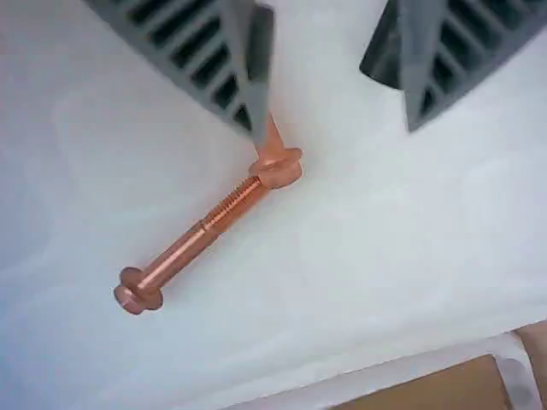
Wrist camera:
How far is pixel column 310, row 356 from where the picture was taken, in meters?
0.249 m.

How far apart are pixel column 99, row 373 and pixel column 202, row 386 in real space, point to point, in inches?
2.5 in.

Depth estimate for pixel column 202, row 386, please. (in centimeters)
23.9 cm.

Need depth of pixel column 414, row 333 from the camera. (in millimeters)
257 mm.

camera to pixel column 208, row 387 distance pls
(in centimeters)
23.9 cm.

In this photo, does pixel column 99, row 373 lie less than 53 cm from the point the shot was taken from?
Yes.

